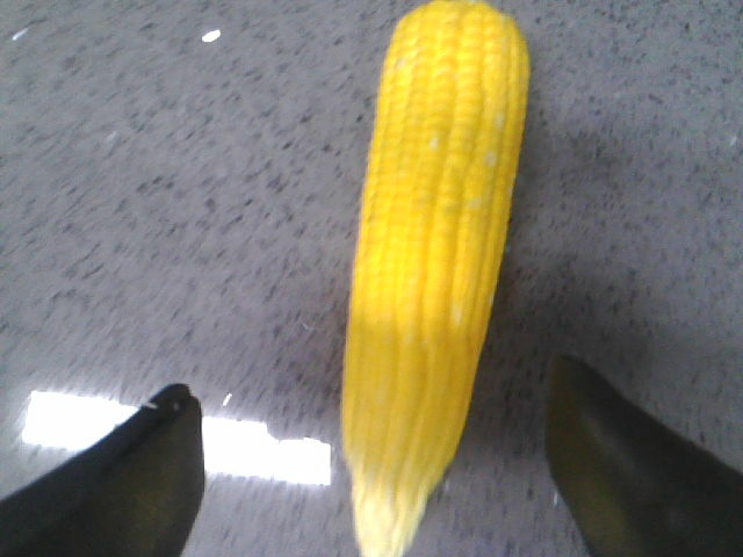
lateral correction for the corn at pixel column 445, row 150: Right 0.02 m
hand-cam up/down offset from the gripper axis to the corn: Up 0.04 m
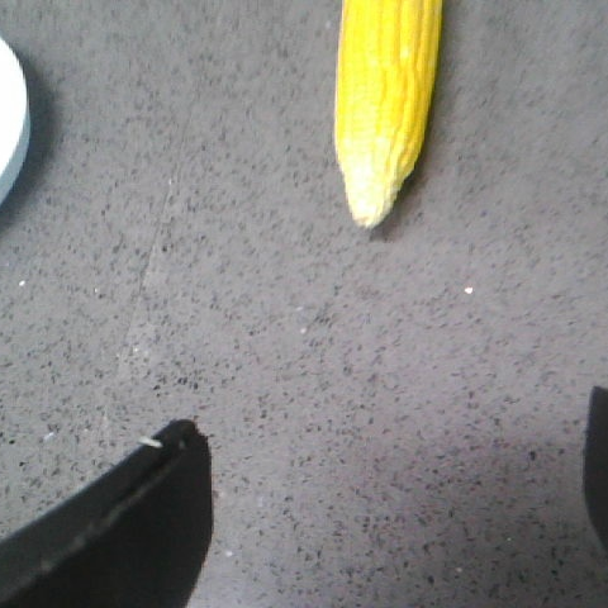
hand-cam up/down offset from the gripper axis to the corn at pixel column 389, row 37: Up 0.08 m
